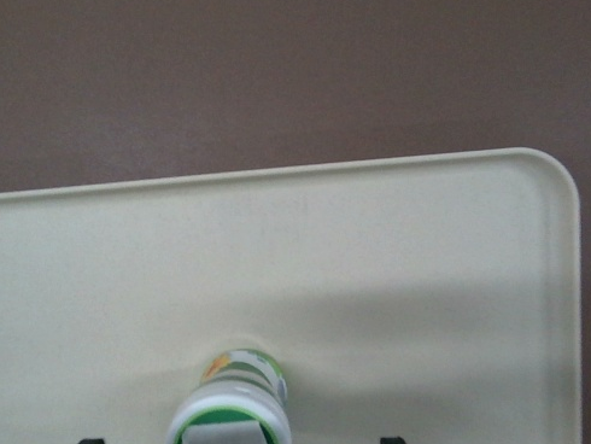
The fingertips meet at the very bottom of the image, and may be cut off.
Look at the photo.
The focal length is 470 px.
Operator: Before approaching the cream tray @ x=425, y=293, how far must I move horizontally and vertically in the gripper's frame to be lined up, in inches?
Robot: 3.8 right; 1.2 up
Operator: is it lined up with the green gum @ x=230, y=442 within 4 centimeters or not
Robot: yes
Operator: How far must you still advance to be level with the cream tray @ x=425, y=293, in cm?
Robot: 12.2
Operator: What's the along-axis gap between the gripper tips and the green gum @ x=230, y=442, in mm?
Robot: 34
